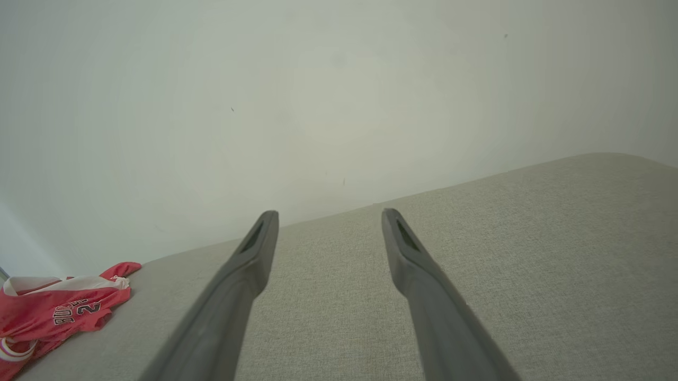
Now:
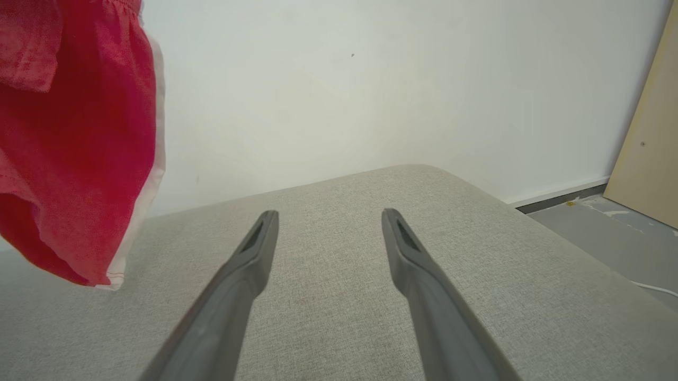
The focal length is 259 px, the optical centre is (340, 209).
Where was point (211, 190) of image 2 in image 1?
[355, 194]
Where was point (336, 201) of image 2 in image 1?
[511, 202]
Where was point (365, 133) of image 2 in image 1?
[521, 121]
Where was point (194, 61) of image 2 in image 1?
[344, 76]
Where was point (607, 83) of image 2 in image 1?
out of view
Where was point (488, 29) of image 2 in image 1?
out of view
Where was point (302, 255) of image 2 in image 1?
[495, 264]
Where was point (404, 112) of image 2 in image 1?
[573, 90]
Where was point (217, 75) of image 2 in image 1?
[364, 85]
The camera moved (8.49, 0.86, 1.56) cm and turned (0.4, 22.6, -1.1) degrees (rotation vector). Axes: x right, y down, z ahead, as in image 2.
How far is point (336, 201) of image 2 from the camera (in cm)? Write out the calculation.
Same point in image 1: (511, 202)
Lens distortion: small
Corrected for the turn = (511, 202) rotated by (-0.4, -22.6, 1.1) degrees = (390, 207)
Disparity in x = 390 - 336 = 54 px
Pixels from centre = 390 - 340 = 50 px
Depth = (focal length × move right - pixels from centre × move ahead) / disparity = (259 × 8.49 - 50 × 1.56) / 54 = (2198.91 - 78) / 54 = 2120.91 / 54 = 39.3 cm
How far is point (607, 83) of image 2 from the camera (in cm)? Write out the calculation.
Same point in image 1: out of view, so can't triangulate
Depth ≈ 69.5 cm
